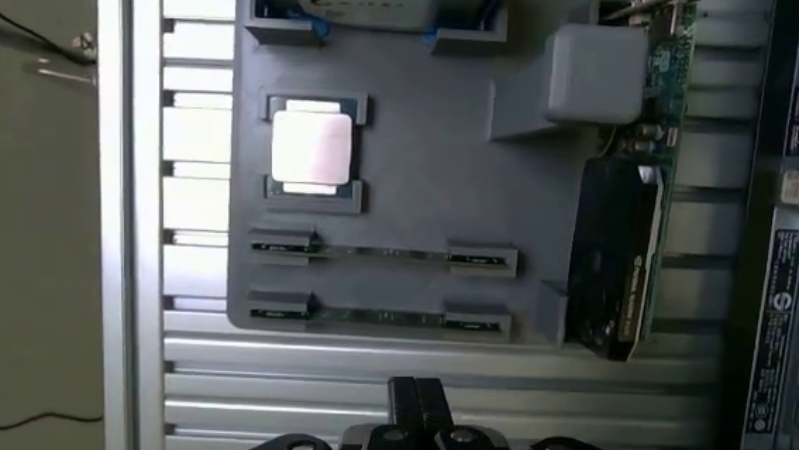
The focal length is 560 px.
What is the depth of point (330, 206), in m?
0.306
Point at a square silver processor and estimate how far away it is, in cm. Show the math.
Pixel: (310, 141)
Endpoints: (312, 112), (312, 192)
Span in the image = 192 − 112 = 80 px
Physical span ≈ 4.3 cm
Distance = focal length × physical span / span in the image = 560 × 4.3 / 80 = 30.1 cm
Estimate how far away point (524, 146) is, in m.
0.308
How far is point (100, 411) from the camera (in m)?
1.240
